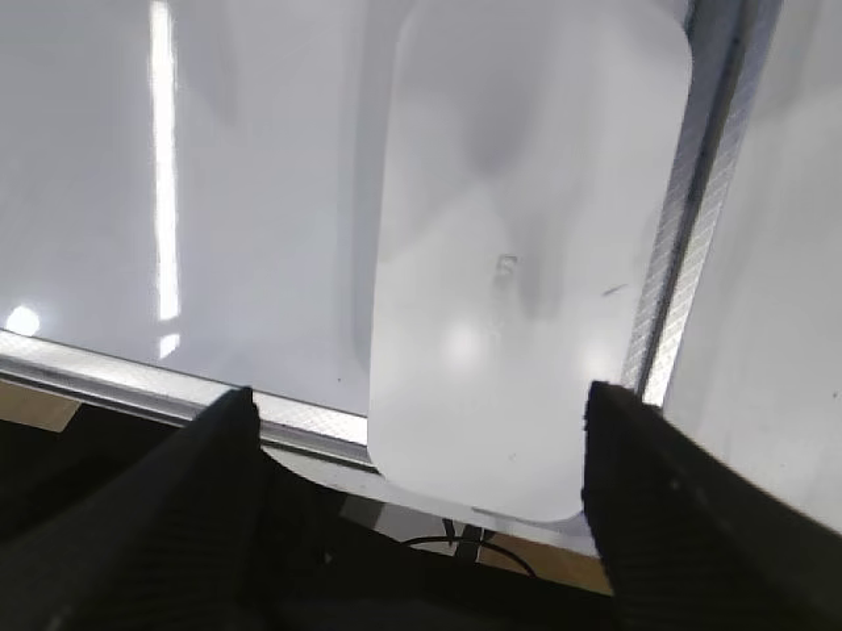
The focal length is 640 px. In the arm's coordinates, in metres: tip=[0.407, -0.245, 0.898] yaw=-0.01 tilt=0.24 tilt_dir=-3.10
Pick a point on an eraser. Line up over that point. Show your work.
Eraser: at (526, 263)
Going straight down, the gripper lands at: (451, 333)
Error right in the image: about 0.017 m
Error up in the image: about 0.019 m
Image right, in the arm's axes = (cos(yaw), sin(yaw)) = (cos(-0.01), sin(-0.01)) = (1.000, -0.010)
Image up, in the arm's axes = (-sin(yaw), cos(yaw)) = (0.010, 1.000)
Move = error right * image right + error up * image up = 0.017 * (1.000, -0.010) + 0.019 * (0.010, 1.000) = (0.017, 0.019) m
New position = tip + move = (0.407, -0.245) + (0.017, 0.019) = (0.424, -0.226) m
Distance to move = sqrt(0.017^2 + 0.019^2) = 0.025 m
Lined up already (within 0.02 m)? 0.025 >= 0.02, so no
